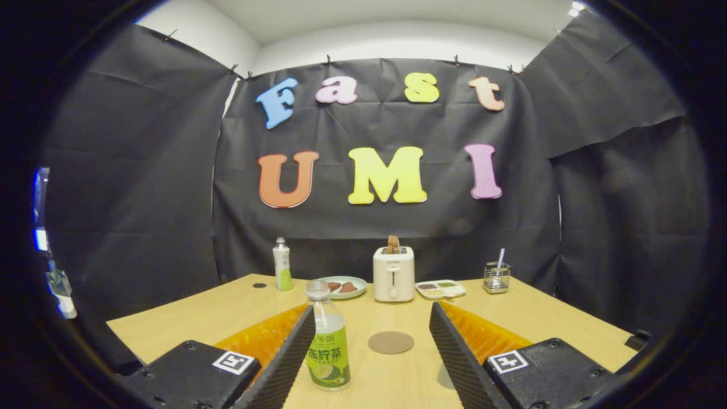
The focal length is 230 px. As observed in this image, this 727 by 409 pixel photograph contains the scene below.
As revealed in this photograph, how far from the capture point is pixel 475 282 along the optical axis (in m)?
0.759

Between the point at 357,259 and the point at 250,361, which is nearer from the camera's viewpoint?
the point at 250,361

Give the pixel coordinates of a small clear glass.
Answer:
[496, 277]

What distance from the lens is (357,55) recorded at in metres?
1.136

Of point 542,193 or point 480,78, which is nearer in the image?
point 542,193

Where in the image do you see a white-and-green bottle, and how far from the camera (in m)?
(282, 264), 0.744 m

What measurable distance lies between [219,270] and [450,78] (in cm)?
176.1

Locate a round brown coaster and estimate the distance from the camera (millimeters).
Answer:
(391, 342), 374 millimeters

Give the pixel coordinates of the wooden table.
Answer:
[552,325]

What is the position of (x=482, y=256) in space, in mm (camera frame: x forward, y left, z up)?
(882, -522, -260)

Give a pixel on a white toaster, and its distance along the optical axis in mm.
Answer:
(393,275), 628 mm

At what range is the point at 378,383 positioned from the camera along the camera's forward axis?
9.32 inches

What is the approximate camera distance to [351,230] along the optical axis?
0.965 meters

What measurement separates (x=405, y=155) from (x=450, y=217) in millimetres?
378

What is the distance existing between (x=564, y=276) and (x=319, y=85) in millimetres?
1729

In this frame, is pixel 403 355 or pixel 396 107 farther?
pixel 396 107

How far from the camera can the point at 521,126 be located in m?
0.935

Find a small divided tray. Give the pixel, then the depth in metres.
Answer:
[439, 289], 0.678 metres

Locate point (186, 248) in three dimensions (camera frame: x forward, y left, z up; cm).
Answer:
(81.0, 84.2, -21.8)

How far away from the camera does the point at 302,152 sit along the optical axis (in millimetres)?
1060

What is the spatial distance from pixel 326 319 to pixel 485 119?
3.957 ft

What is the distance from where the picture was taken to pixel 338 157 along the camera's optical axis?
1.039 metres

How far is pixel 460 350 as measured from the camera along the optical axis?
0.079m
